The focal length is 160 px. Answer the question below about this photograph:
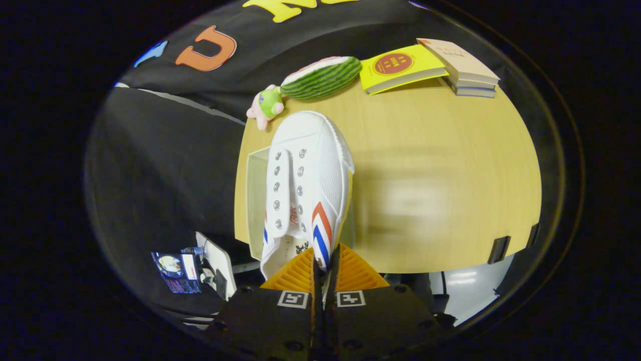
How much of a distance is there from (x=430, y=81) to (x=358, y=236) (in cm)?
55.5

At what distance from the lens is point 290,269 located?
0.091 meters

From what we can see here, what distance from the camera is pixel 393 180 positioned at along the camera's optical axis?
333 millimetres

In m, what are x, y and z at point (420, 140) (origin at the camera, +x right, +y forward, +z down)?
(0.226, 0.319, -0.114)

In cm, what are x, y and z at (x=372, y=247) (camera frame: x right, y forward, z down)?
(10.4, 31.8, 16.4)

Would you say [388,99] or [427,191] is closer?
[427,191]

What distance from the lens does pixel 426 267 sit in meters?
0.243

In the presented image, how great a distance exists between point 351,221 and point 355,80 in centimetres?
51.3

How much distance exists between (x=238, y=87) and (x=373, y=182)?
2.682 ft

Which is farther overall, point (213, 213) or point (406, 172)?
point (213, 213)

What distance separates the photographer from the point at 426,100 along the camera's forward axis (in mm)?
320

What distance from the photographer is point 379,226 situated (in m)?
0.324

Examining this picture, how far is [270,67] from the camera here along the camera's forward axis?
0.497 m

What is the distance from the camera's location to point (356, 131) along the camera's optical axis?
0.402 meters

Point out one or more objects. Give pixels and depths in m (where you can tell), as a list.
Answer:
- small plush toy [266, 106]: 0.504 m
- white canvas shoe [305, 185]
- watermelon-slice toy [323, 78]: 0.389 m
- clear storage box [256, 195]
- stand [216, 263]: 0.664 m
- yellow book [400, 67]

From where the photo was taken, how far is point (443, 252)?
0.236 metres

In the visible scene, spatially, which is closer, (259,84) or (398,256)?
(398,256)

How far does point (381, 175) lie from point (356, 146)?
0.108 m
